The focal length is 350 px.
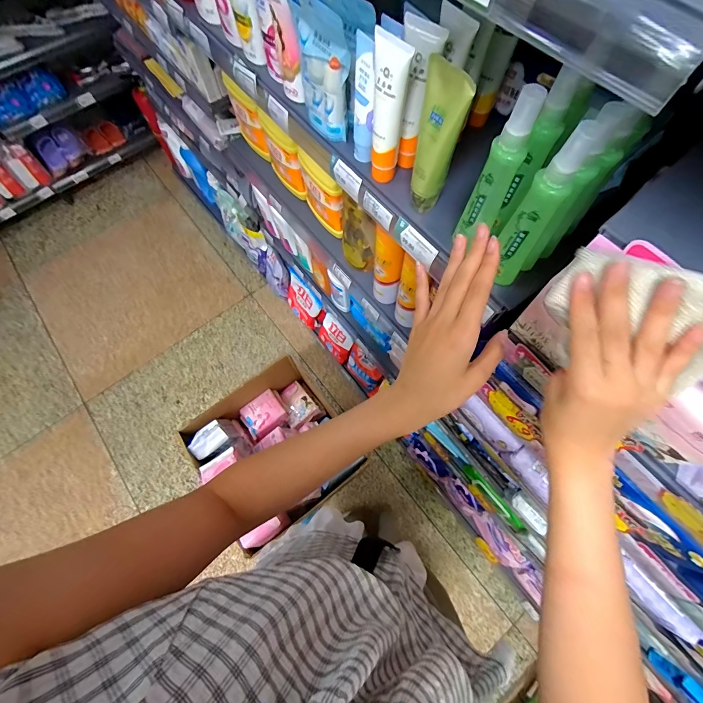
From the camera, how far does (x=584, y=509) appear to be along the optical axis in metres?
0.280

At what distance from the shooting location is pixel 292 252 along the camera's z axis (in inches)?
47.29

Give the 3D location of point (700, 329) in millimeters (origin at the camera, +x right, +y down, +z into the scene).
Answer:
(223, -14, 222)

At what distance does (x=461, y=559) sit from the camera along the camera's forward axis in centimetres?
130.7

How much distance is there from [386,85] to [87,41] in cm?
160.7

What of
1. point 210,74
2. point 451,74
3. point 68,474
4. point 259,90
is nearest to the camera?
point 451,74

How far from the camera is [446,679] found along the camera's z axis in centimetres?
25.2

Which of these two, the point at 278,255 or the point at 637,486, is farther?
the point at 278,255

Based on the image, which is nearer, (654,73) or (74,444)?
(654,73)

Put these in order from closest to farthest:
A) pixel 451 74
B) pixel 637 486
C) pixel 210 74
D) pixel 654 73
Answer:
1. pixel 654 73
2. pixel 451 74
3. pixel 637 486
4. pixel 210 74

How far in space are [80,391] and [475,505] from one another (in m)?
1.686

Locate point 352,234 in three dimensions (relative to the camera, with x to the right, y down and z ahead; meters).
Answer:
(0.002, -0.246, 0.730)

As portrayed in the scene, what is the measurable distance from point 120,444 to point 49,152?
1288 mm

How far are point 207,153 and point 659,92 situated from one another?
135.9 centimetres

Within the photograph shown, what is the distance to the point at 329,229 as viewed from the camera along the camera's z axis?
32.67 inches

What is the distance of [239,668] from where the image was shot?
19.1 centimetres

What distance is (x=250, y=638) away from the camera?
20.6cm

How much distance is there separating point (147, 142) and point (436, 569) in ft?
7.647

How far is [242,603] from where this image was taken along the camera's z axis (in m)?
0.229

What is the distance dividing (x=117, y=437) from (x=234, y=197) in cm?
111.5

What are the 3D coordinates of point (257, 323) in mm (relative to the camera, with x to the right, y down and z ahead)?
(-447, -135, 1653)

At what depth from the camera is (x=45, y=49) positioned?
122.7 centimetres
